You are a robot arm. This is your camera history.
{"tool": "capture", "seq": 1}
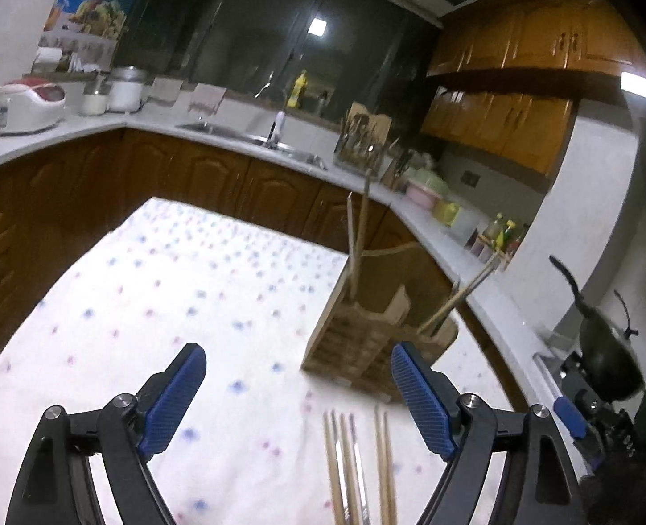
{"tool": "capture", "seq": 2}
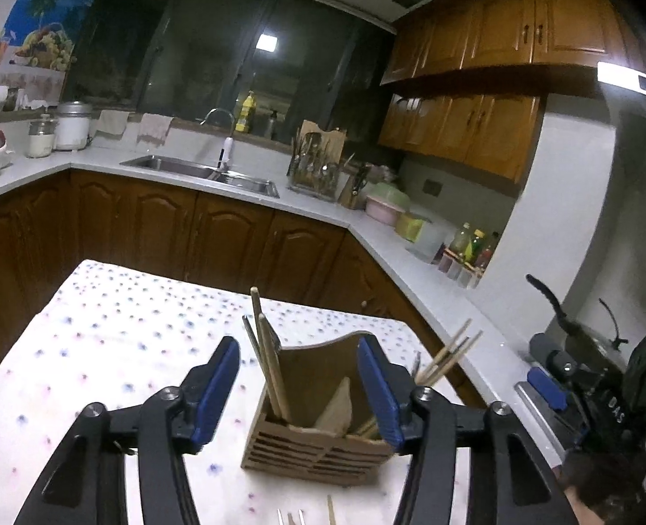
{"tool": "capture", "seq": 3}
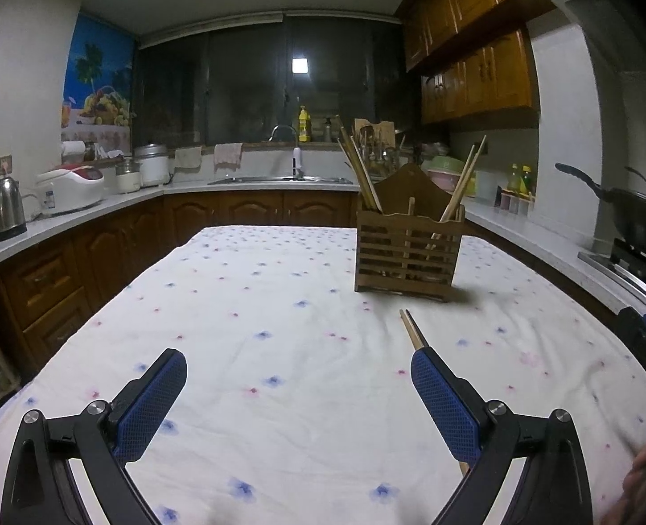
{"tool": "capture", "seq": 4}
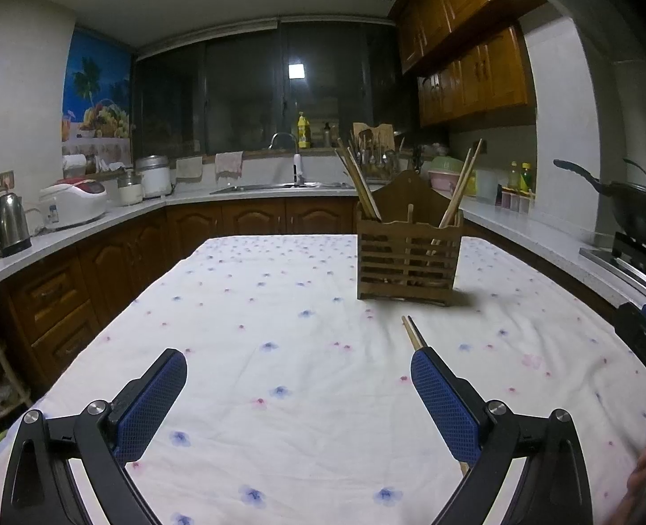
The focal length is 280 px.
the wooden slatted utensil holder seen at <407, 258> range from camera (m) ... 0.360
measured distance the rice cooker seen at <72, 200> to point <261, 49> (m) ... 1.828
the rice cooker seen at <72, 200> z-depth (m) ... 0.729
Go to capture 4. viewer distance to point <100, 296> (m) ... 0.830
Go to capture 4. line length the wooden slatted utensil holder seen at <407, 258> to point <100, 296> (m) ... 1.112
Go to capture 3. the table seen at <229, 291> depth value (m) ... 0.366
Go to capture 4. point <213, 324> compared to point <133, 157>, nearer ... point <213, 324>
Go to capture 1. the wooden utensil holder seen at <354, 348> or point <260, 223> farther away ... point <260, 223>
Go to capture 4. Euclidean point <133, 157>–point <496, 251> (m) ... 2.335
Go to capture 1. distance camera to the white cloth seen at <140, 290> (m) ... 0.304
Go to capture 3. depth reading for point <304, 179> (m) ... 1.701
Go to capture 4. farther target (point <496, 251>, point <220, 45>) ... point <220, 45>
